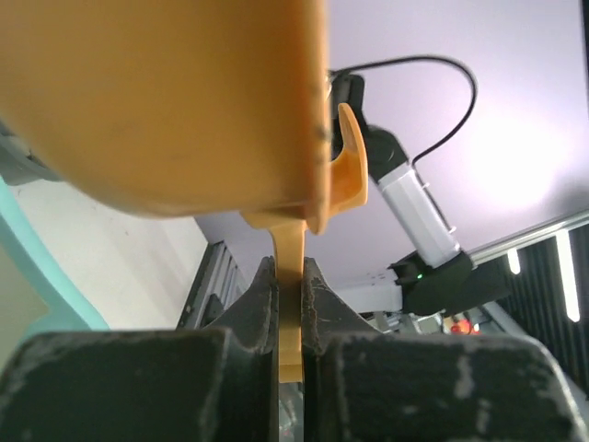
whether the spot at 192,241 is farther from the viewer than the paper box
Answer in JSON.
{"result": null}
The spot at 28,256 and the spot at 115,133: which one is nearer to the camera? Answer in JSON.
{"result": "spot at 115,133"}
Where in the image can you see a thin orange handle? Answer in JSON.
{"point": [289, 242]}
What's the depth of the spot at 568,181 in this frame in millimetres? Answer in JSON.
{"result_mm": 906}
